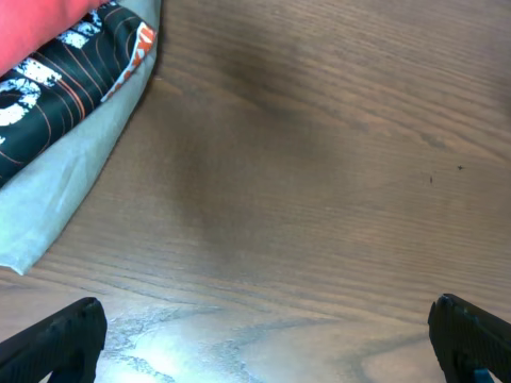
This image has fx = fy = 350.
Does the fabric at (x=0, y=229) lie closer than 30 cm to the tips of the claw? Answer: Yes.
